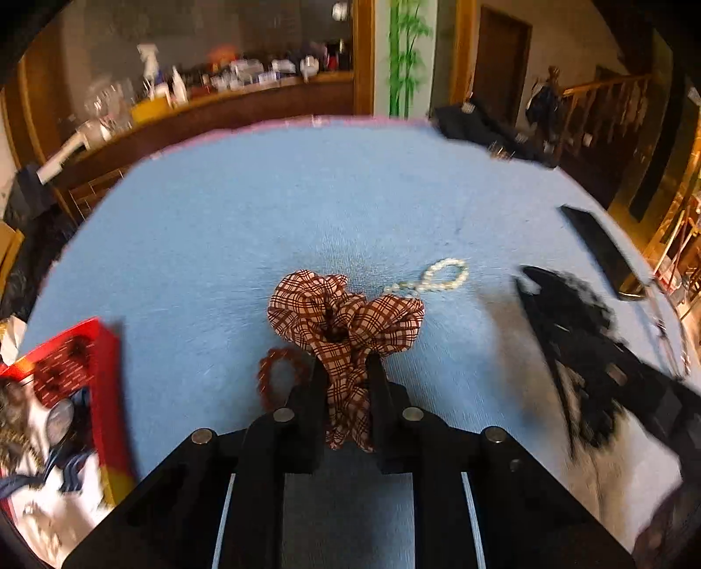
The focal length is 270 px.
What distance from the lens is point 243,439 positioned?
0.070 metres

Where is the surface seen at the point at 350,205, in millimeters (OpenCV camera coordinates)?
(2, -85, 253)

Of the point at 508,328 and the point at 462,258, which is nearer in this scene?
the point at 508,328

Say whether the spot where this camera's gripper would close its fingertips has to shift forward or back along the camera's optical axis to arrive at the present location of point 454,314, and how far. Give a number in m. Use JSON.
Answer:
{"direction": "forward", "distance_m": 0.044}

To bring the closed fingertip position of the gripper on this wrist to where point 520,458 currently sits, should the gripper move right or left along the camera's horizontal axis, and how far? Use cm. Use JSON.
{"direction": "right", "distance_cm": 4.7}

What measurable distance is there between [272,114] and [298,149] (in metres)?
0.312

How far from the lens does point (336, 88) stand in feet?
1.686

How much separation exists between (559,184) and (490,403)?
0.425m

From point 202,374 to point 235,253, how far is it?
0.108 metres

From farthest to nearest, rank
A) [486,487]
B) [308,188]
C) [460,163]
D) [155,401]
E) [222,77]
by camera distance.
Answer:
[222,77] > [460,163] > [308,188] > [155,401] > [486,487]

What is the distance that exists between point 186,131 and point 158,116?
10.0cm

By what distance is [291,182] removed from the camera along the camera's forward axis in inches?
11.24

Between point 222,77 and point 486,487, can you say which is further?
point 222,77

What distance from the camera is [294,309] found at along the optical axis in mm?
123

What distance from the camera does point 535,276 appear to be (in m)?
0.119

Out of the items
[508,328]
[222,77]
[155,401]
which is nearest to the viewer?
[155,401]

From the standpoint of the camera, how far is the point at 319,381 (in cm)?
9.7

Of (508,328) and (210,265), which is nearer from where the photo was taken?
(508,328)

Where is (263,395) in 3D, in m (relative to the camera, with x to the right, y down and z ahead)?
(-0.048, 0.058, 0.140)

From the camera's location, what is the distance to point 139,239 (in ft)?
0.768

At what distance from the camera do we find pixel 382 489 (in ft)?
0.356

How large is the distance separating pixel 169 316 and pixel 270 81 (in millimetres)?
590

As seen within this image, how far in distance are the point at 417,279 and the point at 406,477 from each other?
135mm

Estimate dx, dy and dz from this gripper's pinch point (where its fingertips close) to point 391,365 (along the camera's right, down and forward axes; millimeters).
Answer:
(25, 8, 22)

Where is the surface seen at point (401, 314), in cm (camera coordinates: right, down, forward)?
(2.4, 1.0, 12.4)

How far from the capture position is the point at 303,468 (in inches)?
2.51

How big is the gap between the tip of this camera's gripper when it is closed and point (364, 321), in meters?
0.025
